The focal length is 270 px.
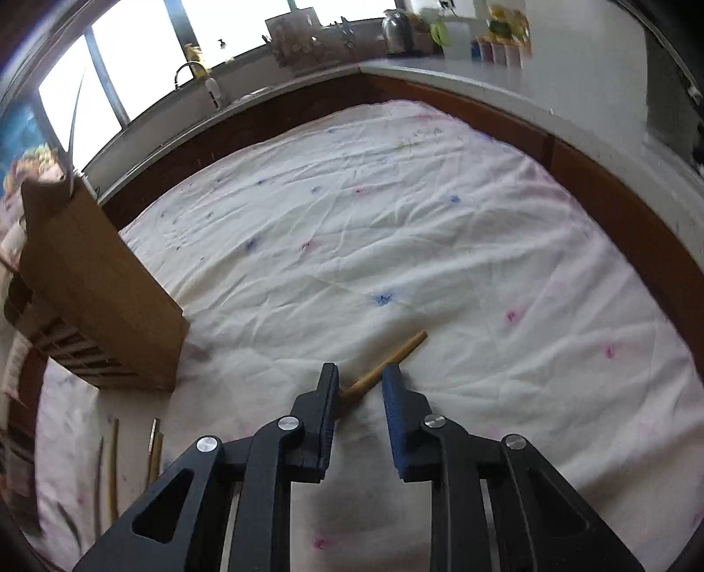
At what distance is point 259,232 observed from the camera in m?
0.222

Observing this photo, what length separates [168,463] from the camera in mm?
116

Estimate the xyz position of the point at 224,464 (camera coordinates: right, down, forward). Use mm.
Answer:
(-39, 47, 62)

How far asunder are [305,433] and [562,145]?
0.350 m

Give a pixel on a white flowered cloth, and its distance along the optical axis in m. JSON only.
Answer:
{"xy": [396, 219], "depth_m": 0.188}

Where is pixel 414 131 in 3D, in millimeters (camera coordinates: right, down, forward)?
(71, -210, 281)

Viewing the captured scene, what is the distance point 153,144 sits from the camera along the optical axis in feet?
3.725

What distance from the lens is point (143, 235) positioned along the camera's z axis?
31.4 centimetres

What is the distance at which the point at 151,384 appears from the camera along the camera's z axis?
14.5 centimetres

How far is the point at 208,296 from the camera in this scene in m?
0.192

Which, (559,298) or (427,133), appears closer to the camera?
(559,298)

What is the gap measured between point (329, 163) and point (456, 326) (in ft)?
0.756

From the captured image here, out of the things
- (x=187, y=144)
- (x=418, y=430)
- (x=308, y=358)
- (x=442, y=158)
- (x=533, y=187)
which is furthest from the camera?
(x=187, y=144)

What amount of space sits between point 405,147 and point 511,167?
0.116m

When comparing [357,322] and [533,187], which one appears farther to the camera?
[533,187]

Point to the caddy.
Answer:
[101, 298]

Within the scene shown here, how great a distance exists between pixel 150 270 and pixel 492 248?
1.121 feet

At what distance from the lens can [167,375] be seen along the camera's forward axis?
0.488 ft

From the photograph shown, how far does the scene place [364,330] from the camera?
14.3 cm
